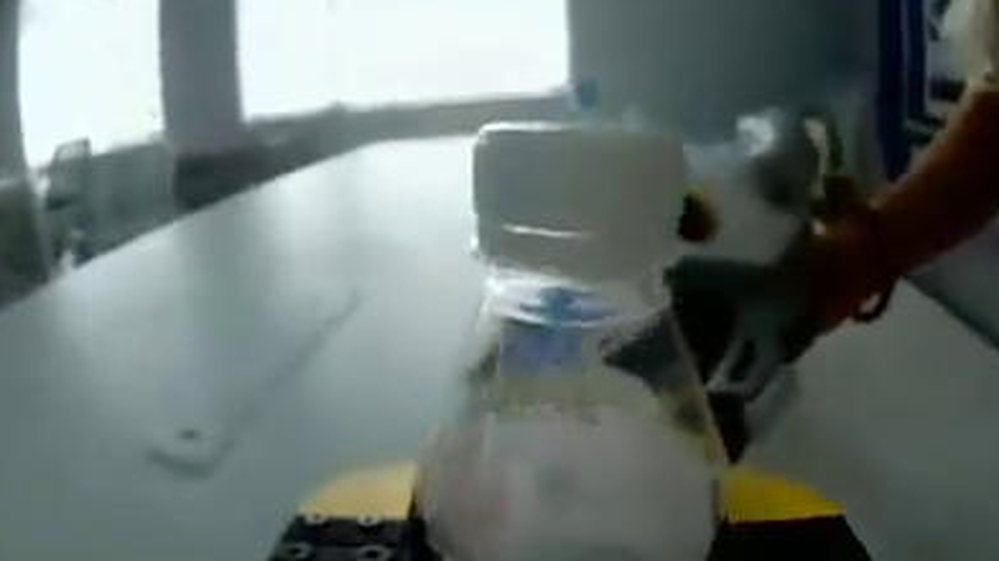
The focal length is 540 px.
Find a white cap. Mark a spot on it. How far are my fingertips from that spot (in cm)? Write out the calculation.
Where the fingertips would meet: pixel (550, 450), depth ≈ 12.4 cm
White cap: pixel (577, 202), depth ≈ 7.1 cm
Forward = object depth − fingertip depth = 7.1 − 12.4 = -5.3 cm
Right of the fingertips ≈ 0.5 cm
Down from the fingertips ≈ -5.6 cm
Distance = √(forward² + right² + down²) = √((-5.3)² + 0.5² + (-5.6)²) = 7.7 cm
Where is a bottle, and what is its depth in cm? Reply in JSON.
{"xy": [572, 473], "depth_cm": 7.4}
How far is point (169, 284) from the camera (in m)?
0.561
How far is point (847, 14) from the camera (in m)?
2.209
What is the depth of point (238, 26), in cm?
234.0
